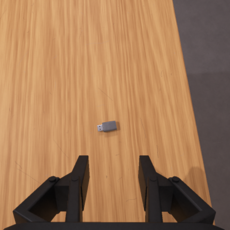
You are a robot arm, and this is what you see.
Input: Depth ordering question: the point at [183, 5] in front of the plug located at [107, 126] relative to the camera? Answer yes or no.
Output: No
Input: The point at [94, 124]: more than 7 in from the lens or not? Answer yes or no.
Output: Yes
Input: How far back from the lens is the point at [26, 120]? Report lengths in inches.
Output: Roughly 9.7 in
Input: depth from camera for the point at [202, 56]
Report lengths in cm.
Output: Roughly 98.8 cm
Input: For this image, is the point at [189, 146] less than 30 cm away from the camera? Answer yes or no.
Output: Yes
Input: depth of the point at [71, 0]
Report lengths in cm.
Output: Roughly 29.5 cm
